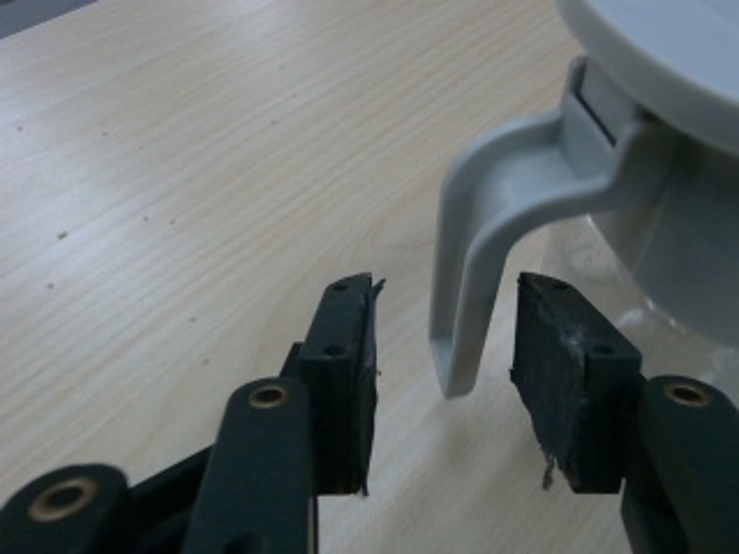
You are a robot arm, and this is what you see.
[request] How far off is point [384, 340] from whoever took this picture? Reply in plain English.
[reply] 178 mm.
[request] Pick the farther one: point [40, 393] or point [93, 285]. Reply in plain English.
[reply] point [93, 285]
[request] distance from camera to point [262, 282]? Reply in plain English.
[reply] Close to 204 mm.
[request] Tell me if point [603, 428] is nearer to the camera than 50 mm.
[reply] No
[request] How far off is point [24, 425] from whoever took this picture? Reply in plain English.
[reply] The camera is 181 mm from point [24, 425].
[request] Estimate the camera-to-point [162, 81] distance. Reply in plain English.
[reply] Close to 318 mm.
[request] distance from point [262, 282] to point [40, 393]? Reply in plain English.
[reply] I get 87 mm.
